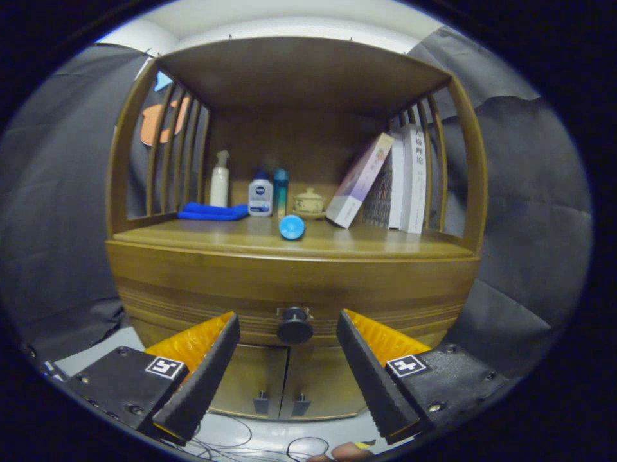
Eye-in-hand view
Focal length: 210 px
**Okay, how far behind pixel [423, 311] does the small beige lidded ceramic pot at [309, 201] sit? A rough figure will do.**
24 centimetres

**which is nearer, pixel [362, 301] or the teal slim bottle at [280, 190]**
pixel [362, 301]

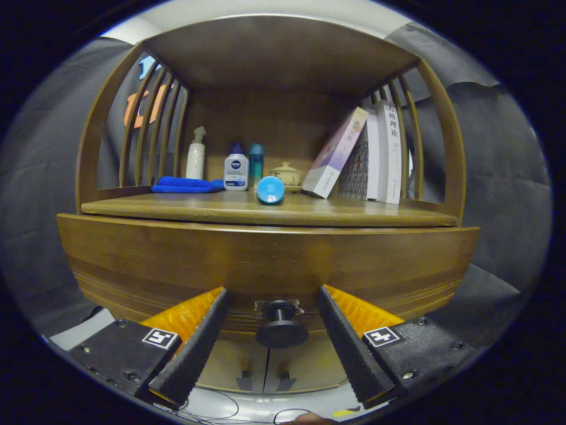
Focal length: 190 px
**Okay, how far behind pixel [335, 218] does pixel [183, 124] sit? A rough figure will do.**
28 centimetres

**which is nearer, pixel [232, 265] or pixel [319, 179]**
pixel [232, 265]

